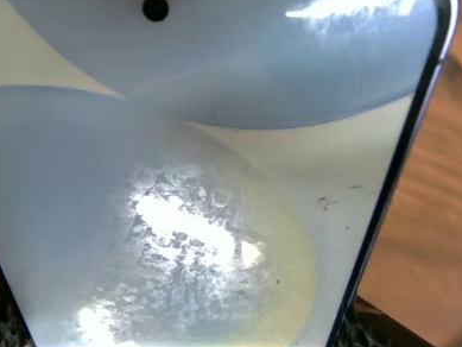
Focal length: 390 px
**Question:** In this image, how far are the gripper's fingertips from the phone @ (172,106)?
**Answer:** 56 millimeters

